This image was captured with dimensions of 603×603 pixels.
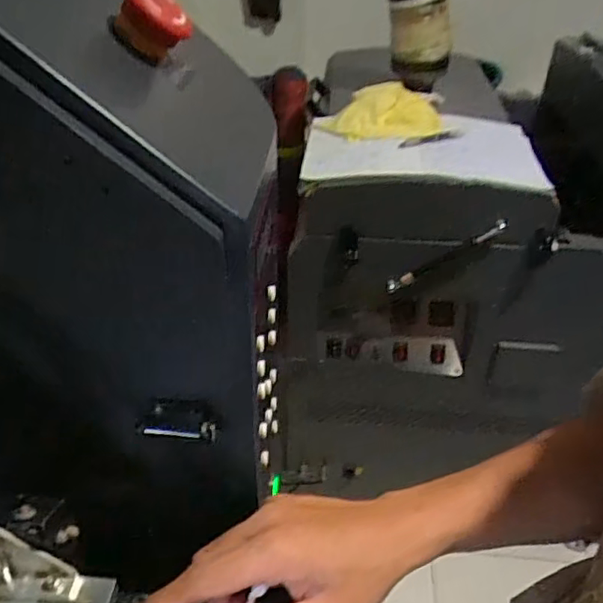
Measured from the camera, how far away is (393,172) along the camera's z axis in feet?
3.517

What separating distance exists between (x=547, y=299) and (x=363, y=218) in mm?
389

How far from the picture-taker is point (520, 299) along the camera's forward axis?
1140 mm

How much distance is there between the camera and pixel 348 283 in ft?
3.881

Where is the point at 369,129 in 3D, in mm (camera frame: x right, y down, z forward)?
(138, -350, 1218)

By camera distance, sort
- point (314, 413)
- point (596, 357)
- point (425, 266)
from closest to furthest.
point (425, 266)
point (596, 357)
point (314, 413)

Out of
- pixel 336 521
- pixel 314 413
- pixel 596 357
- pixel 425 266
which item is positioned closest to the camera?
pixel 336 521

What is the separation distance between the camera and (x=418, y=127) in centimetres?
127.3

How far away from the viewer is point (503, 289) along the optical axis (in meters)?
1.127

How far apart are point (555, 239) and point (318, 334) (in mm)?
486

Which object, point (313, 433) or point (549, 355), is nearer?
point (549, 355)

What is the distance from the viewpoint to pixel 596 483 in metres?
0.424

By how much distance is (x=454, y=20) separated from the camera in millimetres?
1299

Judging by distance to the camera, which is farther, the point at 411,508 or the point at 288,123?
the point at 288,123

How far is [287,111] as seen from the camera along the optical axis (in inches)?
86.22

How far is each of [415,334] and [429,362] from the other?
70 mm

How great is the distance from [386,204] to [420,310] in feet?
0.898

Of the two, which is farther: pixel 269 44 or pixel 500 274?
pixel 269 44

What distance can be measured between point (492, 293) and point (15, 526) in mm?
978

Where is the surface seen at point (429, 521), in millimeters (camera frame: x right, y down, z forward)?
(83, 141, 386)

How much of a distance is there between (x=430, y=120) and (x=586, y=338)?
0.563 m

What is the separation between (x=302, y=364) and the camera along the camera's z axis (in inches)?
49.85

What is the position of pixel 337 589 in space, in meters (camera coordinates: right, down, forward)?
(0.021, 0.167, 0.348)
